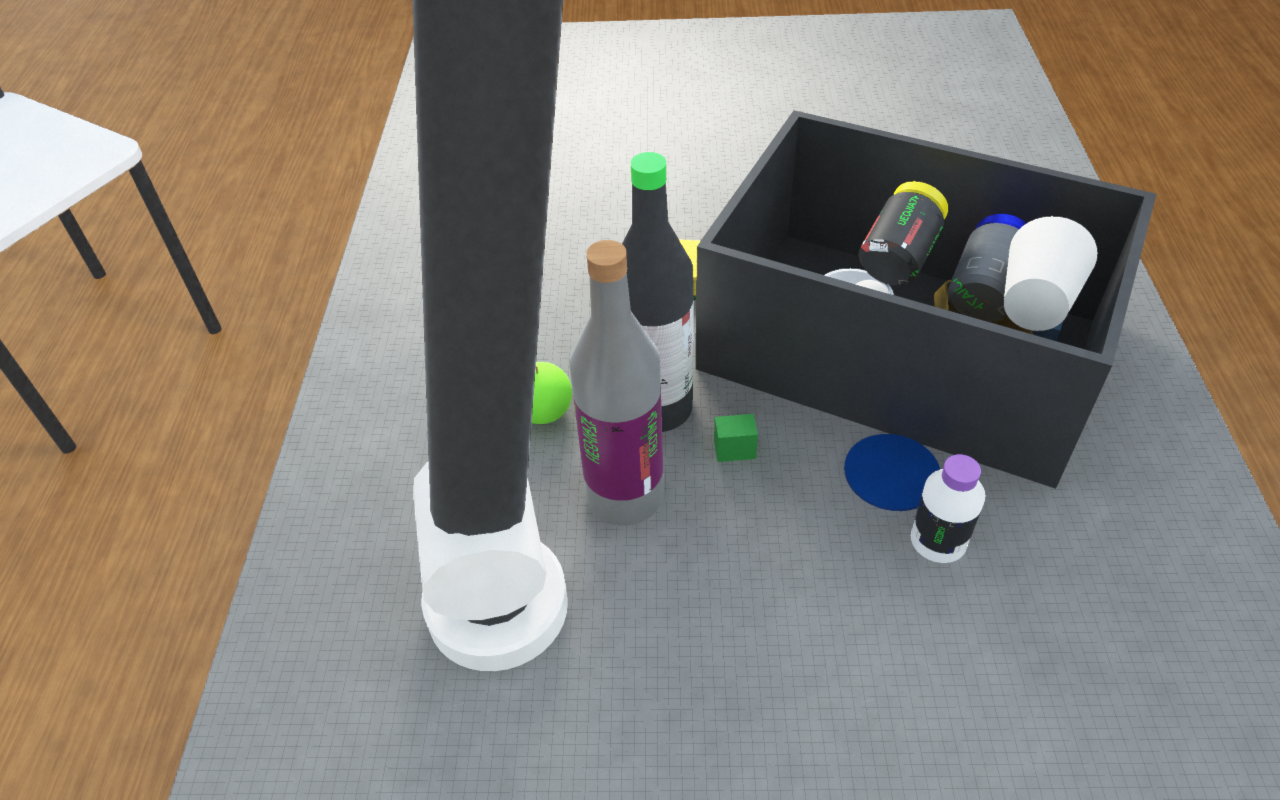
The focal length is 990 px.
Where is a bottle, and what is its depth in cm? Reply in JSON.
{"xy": [617, 398], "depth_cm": 80.7}
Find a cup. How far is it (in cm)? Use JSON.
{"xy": [1047, 271], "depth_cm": 87.8}
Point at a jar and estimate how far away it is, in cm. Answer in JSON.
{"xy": [984, 269], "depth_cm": 97.2}
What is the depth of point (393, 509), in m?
0.963
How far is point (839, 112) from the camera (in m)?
1.402
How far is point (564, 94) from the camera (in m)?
1.459
